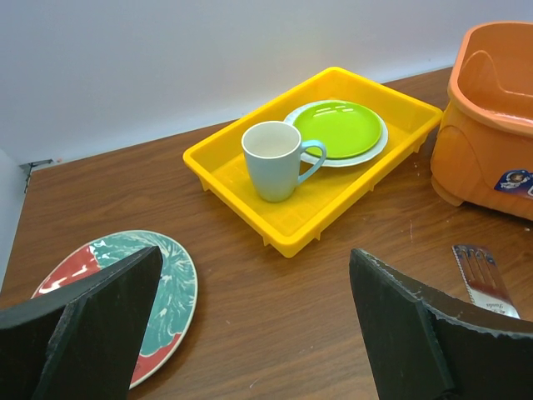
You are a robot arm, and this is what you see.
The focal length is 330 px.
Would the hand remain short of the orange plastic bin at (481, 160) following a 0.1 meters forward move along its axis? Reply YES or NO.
YES
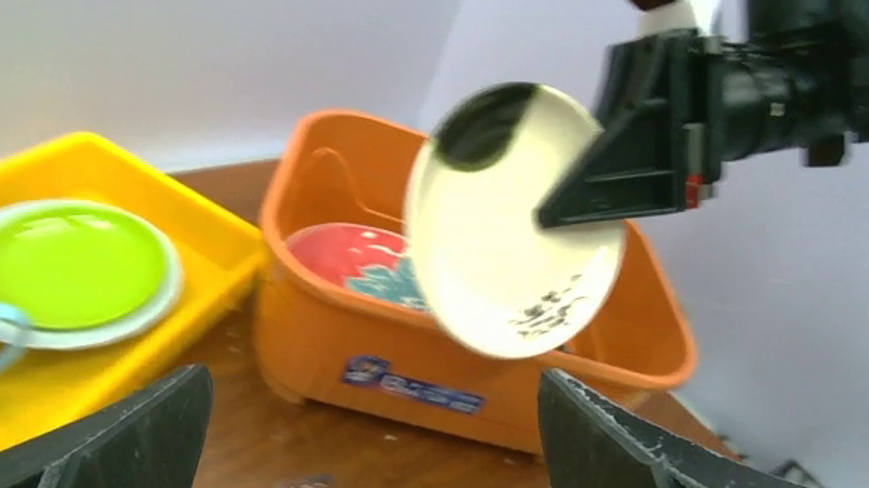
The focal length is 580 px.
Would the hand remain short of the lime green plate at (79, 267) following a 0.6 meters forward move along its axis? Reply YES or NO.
NO
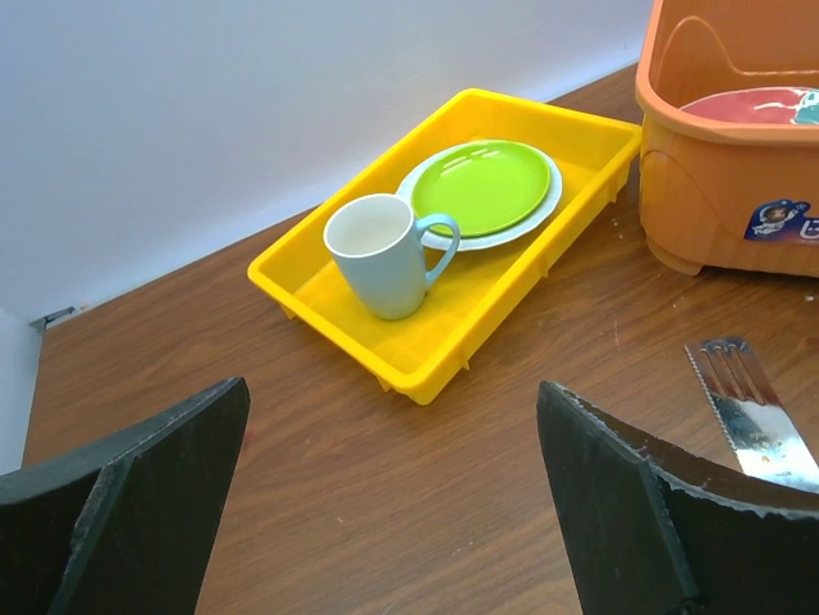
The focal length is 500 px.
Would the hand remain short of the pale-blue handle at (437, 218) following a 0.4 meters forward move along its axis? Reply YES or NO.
NO
